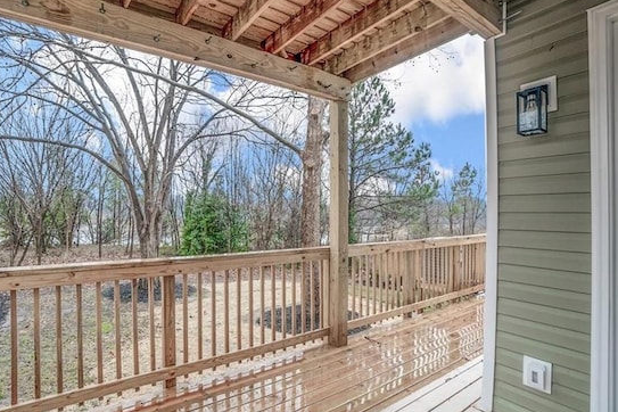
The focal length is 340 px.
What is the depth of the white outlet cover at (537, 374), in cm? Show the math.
Edge pixels: (524, 355), (550, 393)
Physical span ≈ 25.8 cm
Span in the image = √((550 − 524)² + (393 − 355)²) = 46 px
Depth = focal length × physical span / span in the image = 340 × 25.8 / 46 = 190.7 cm
